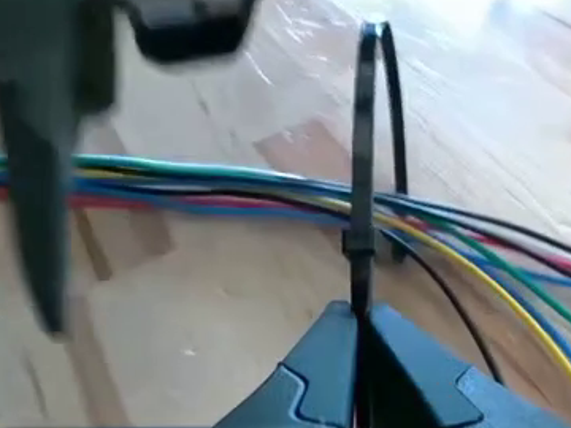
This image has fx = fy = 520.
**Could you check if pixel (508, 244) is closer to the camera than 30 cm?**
yep

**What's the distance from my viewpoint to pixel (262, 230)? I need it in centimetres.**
~17.6 cm

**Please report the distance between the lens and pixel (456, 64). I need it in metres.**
~0.237 m

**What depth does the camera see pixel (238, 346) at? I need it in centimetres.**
~14.8 cm

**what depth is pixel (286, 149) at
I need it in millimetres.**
~204 mm

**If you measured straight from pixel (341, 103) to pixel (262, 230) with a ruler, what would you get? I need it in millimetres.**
~76 mm

